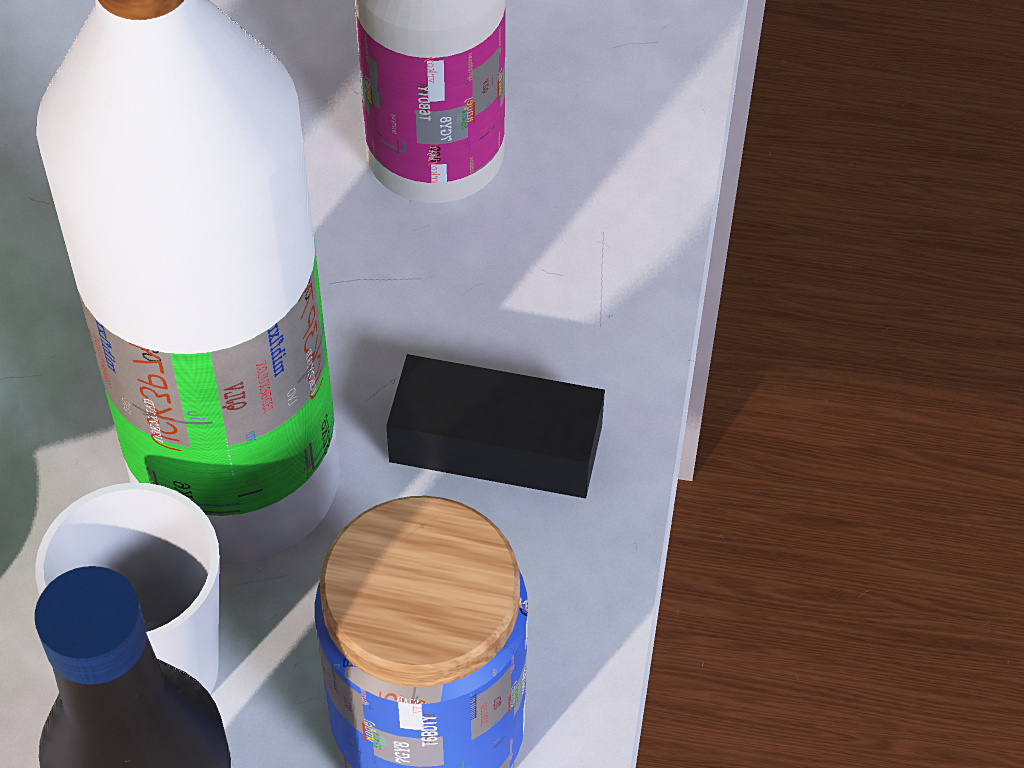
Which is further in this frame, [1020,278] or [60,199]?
[1020,278]

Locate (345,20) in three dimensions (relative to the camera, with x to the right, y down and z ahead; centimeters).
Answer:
(-8.2, -17.9, 106.0)

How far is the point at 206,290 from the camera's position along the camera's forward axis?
73.3 centimetres

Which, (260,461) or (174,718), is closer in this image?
(174,718)

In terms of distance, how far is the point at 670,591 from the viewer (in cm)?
169.4

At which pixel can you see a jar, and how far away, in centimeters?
(423,638), 73.6 centimeters

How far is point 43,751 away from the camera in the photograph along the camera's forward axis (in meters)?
0.689

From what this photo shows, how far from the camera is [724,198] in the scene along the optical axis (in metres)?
1.443

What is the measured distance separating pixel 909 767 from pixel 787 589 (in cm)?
17.1

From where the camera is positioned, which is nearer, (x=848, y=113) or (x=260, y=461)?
(x=260, y=461)

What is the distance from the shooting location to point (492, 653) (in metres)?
0.743

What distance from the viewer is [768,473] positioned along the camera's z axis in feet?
5.757

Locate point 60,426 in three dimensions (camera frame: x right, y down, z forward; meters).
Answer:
(-0.195, 0.018, 0.928)

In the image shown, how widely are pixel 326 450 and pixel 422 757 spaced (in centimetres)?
14.8

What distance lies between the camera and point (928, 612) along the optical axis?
168.6 cm

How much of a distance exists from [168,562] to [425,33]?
24.6 cm

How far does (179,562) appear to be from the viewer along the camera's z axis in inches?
32.91

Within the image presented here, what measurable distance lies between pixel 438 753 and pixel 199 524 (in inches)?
4.85
